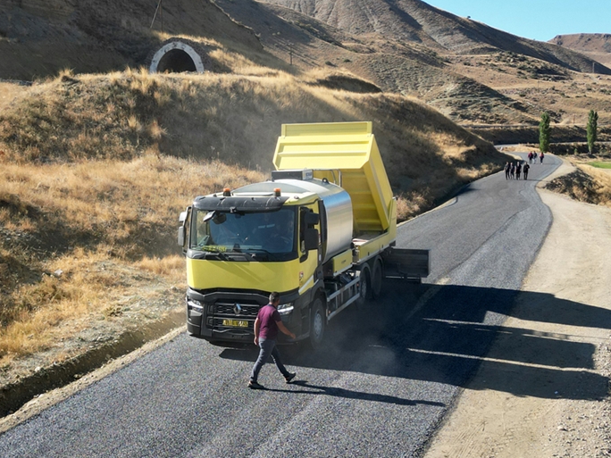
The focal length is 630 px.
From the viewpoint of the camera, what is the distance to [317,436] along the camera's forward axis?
886 cm

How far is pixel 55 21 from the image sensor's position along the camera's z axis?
2103 inches

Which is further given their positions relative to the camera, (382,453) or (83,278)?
(83,278)

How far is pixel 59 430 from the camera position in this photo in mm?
8709

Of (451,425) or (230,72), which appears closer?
(451,425)

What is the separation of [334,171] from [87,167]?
13.7 metres

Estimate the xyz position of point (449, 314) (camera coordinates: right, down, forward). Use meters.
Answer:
(3.28, 2.00, 15.07)

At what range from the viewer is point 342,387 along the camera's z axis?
10.6 metres

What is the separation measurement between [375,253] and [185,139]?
2017cm

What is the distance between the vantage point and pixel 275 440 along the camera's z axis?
867 centimetres

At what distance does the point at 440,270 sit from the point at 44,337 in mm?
11840

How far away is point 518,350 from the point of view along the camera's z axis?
1281cm

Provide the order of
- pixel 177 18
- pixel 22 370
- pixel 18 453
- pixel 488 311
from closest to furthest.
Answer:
pixel 18 453 → pixel 22 370 → pixel 488 311 → pixel 177 18

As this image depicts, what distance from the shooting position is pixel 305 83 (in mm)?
57437

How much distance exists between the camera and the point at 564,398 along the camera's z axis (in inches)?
417

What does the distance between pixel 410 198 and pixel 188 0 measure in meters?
49.3

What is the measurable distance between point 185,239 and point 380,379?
14.4 feet

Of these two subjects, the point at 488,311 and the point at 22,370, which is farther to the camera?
the point at 488,311

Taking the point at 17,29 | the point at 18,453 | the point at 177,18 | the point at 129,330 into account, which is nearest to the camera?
the point at 18,453

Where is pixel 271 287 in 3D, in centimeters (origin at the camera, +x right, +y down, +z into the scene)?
(-62, 103, 1112)

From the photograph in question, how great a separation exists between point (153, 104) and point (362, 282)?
23701 millimetres

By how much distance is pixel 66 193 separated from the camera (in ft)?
68.3

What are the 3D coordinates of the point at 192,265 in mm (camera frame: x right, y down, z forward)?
(-2099, 678, 11488)
